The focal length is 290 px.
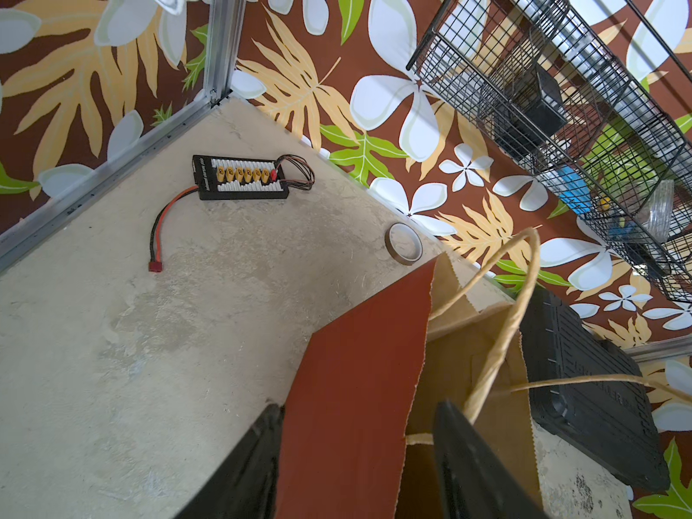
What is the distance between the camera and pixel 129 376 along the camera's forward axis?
0.330 meters

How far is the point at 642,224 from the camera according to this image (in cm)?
36.3

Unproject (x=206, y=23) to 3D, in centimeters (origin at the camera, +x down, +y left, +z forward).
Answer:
(-36.5, 22.7, 49.0)

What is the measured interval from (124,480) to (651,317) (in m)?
1.024

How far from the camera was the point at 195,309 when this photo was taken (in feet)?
1.265

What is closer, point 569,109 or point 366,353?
point 366,353

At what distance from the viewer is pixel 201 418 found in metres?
0.342

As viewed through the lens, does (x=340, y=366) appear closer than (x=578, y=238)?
Yes

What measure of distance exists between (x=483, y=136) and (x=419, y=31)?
0.634 ft

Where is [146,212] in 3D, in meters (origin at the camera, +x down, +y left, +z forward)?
(-0.059, 0.266, 0.409)

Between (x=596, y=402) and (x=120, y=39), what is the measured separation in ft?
3.121

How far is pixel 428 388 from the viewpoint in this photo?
0.265 metres

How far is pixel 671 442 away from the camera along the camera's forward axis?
62.9 centimetres

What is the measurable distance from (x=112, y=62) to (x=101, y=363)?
33.0cm

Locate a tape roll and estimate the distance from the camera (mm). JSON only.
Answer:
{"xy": [403, 242], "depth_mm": 610}

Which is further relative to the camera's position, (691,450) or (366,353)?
(691,450)

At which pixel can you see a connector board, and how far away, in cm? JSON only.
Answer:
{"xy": [242, 177], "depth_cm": 48.0}

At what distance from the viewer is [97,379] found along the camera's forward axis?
318mm

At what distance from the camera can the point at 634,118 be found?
0.382 meters
